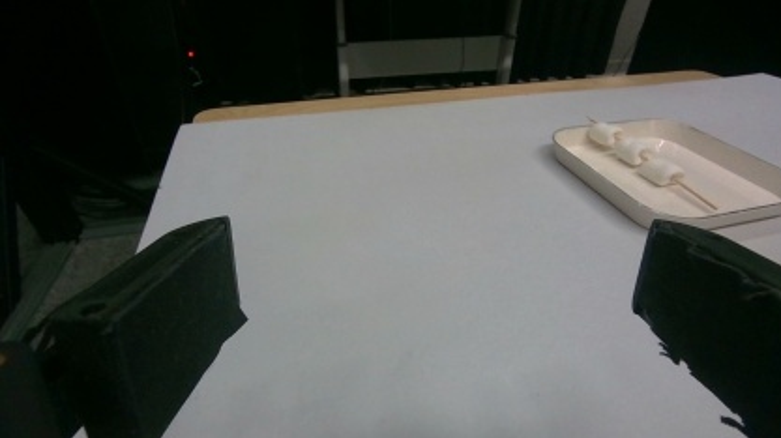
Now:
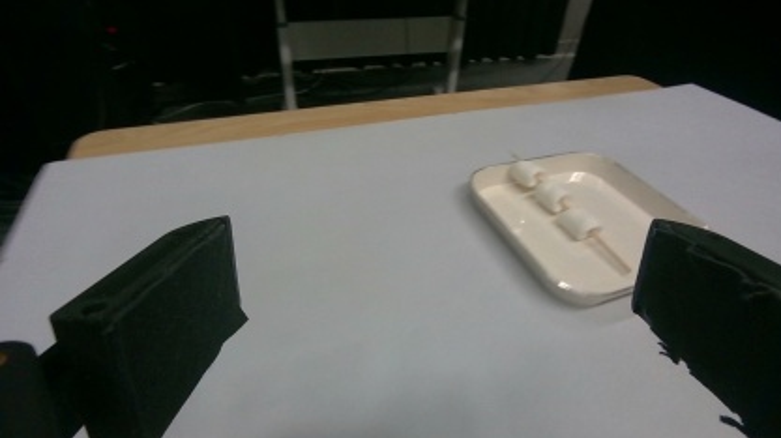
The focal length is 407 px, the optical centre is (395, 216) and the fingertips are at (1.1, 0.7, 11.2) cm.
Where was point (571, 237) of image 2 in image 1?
[654, 184]
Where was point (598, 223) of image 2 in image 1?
[680, 170]
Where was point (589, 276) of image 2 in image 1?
[676, 212]
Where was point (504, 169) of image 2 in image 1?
[583, 131]
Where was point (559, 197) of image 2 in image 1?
[639, 150]
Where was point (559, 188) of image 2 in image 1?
[638, 143]
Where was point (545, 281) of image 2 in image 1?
[636, 210]
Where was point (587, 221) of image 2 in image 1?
[669, 167]
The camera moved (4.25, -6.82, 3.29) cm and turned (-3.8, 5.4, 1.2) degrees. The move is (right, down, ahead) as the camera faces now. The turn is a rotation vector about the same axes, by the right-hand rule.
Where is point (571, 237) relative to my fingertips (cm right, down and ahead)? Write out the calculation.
Match in image 1: (654, 184)
Lens distortion: small
With the camera's turn undone = (654, 184) rotated by (3.8, -5.4, -1.2) degrees = (604, 154)
Shift in y = 154 - 237 = -83 px
Pixels from centre = 154 - 216 = -62 px
Depth = (focal length · move down - pixels from centre · move ahead) / shift = (407 · (-6.82) - (-62) · 3.29) / (-83) = (-2775.74 - (-203.98)) / (-83) = -2571.76 / (-83) = 31.0 cm
Right of the camera ≈ 13.6 cm
Down from the camera ≈ 1.6 cm
Offset = (right, down, depth) - fingertips = (13.6, 1.6, 31.0) - (1.1, 0.7, 11.2) = (12.5, 0.9, 19.8) cm
Between the fingers? no
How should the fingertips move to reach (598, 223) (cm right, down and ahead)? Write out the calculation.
Match in image 1: (680, 170)
Lens distortion: small
With the camera's turn undone = (680, 170) rotated by (3.8, -5.4, -1.2) degrees = (627, 141)
Shift in y = 141 - 223 = -82 px
Pixels from centre = 141 - 216 = -75 px
Depth = (focal length · move down - pixels from centre · move ahead) / shift = (407 · (-6.82) - (-75) · 3.29) / (-82) = (-2775.74 - (-246.75)) / (-82) = -2528.99 / (-82) = 30.8 cm
Right of the camera = (x - centre x) · depth / focal length = (598 - 395) · 30.8 / 407 = 15.4 cm
Down from the camera = (y - centre y) · depth / focal length = (223 - 216) · 30.8 / 407 = 0.5 cm
Offset = (right, down, depth) - fingertips = (15.4, 0.5, 30.8) - (1.1, 0.7, 11.2) = (14.3, -0.2, 19.6) cm
Between the fingers? no
